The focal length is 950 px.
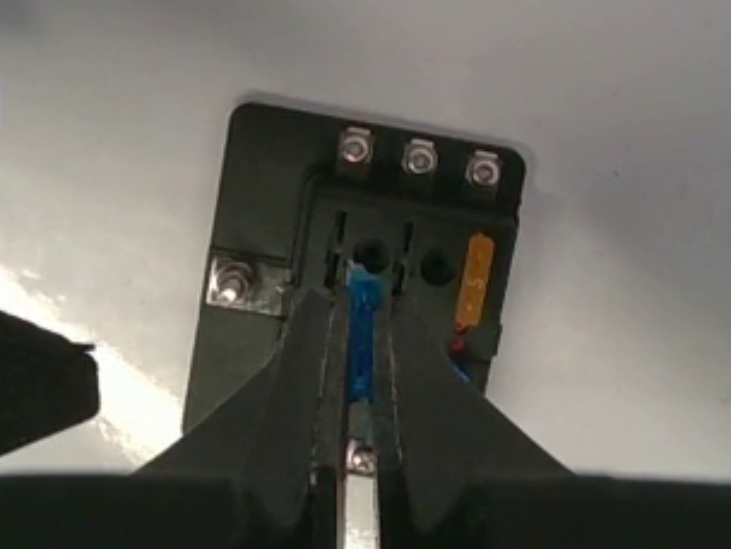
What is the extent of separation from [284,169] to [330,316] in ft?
0.317

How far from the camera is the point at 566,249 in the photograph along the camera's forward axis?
227mm

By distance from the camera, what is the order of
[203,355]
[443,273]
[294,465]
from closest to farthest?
[294,465] → [443,273] → [203,355]

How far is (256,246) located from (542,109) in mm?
75

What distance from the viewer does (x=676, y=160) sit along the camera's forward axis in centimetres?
22.2

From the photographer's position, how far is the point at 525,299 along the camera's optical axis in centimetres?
23.0

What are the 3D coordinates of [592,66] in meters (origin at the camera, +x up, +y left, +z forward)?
(0.049, -0.053, 0.218)

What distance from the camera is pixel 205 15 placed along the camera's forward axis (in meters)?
0.217

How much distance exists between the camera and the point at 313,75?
21.9cm

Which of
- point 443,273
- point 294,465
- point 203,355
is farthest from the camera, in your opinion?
point 203,355

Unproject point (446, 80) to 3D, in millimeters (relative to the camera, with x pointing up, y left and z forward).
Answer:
(46, -19, 219)

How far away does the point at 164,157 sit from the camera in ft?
0.735

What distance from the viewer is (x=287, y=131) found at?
0.716ft

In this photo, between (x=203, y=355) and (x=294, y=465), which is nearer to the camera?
(x=294, y=465)

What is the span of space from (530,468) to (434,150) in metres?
0.143

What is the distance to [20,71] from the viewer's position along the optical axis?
0.220 meters

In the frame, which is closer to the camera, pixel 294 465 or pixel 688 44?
pixel 294 465

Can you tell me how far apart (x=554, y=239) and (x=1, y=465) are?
0.149 metres

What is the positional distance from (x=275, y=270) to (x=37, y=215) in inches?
2.34

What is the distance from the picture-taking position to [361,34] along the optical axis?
0.217m

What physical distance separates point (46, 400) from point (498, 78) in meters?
0.130

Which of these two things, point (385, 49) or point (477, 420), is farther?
point (385, 49)

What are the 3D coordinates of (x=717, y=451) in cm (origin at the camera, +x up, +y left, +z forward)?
(-4.4, -8.8, 23.8)
